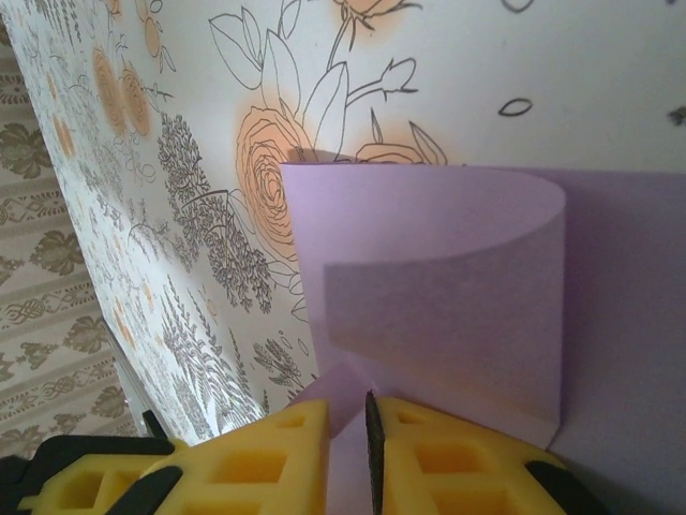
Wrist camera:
Input: At what distance from the camera does the point at x=402, y=85 appear? Roughly is fine.
Output: 7 cm
Input: For this image, determine the depth of the point at x=115, y=468.
[A] 19 cm [B] 13 cm
Output: [B]
Input: the point at x=151, y=369 or the point at x=582, y=230 nearer to camera
[A] the point at x=151, y=369 [B] the point at x=582, y=230
Output: [B]
Input: The point at x=294, y=180 to the point at x=200, y=181, how far?
[A] 3 cm [B] 6 cm
Output: [B]
Input: Compare the point at x=122, y=142 with the point at x=200, y=181: which one is closer to the camera?
[A] the point at x=122, y=142 [B] the point at x=200, y=181
Output: [B]
Input: How far from the camera would you say the point at x=294, y=180 is?
[A] 14 cm [B] 9 cm
Output: [B]
Input: Distance, the point at x=582, y=230 to the point at x=122, y=142?
[A] 22 cm [B] 40 cm
Output: [A]
